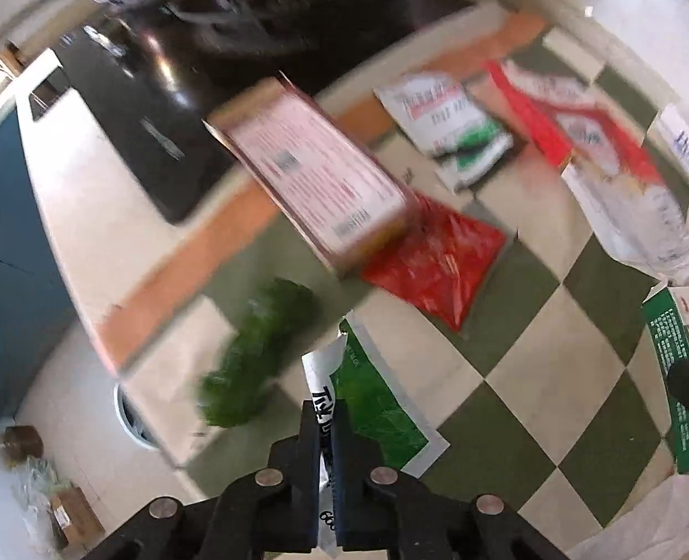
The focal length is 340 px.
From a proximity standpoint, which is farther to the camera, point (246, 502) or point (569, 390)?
point (569, 390)

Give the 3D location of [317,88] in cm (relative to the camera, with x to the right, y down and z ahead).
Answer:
(-2.1, -16.9, 26.4)

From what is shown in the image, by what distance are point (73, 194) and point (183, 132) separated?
139 mm

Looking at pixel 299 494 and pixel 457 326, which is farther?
pixel 457 326

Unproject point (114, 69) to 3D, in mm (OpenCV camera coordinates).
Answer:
(-305, -306, 323)

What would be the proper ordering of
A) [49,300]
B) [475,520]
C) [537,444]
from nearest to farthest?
[475,520] → [537,444] → [49,300]

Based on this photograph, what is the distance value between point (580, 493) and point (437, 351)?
156 mm

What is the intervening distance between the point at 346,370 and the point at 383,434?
0.104 feet

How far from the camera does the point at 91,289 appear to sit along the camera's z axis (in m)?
0.227

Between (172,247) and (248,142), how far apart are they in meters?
0.095

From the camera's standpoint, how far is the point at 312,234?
20.4 centimetres

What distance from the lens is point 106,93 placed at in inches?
12.05

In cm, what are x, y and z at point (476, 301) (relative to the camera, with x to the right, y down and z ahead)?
(8.4, 1.2, 20.5)

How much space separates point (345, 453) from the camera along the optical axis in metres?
0.086

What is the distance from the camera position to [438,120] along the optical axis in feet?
0.800

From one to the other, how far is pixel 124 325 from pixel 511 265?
0.280m

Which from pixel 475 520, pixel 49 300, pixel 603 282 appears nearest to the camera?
pixel 475 520

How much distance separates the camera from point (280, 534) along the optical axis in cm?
5.7

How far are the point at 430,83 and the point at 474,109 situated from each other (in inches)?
1.74

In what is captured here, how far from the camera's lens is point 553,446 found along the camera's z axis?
174 millimetres

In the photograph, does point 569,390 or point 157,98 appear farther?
point 157,98

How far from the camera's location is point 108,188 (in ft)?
0.840

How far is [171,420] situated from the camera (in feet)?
0.636
